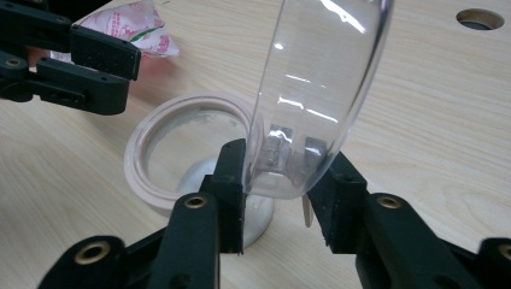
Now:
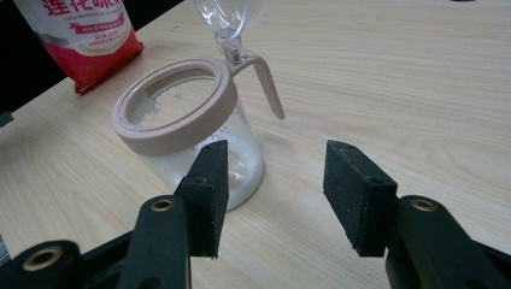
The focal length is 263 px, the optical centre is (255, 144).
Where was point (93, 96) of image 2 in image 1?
hidden
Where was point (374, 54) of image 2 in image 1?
[391, 77]
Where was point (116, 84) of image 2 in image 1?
hidden
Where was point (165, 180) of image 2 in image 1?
hidden
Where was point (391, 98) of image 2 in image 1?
[410, 132]
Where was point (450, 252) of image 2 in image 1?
on the gripper
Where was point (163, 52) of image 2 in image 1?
hidden
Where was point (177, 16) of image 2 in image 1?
out of view
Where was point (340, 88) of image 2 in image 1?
[359, 113]
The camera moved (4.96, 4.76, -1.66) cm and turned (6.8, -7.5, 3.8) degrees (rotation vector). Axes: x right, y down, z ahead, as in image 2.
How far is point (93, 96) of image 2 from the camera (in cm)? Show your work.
Match in image 1: hidden, so can't triangulate
Depth ≈ 40.1 cm
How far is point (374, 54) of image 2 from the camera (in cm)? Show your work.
Match in image 1: (391, 77)
Lens distortion: small
With the camera's turn undone = (391, 77) rotated by (-6.8, 7.5, -3.8) degrees = (430, 95)
Parallax in x = 430 - 374 = 56 px
Pixels from centre = 430 - 255 = 175 px
Depth = (focal length · move right - pixels from centre · move ahead) / parallax = (263 · 4.96 - 175 · (-1.66)) / 56 = (1304.48 - (-290.5)) / 56 = 1594.98 / 56 = 28.5 cm
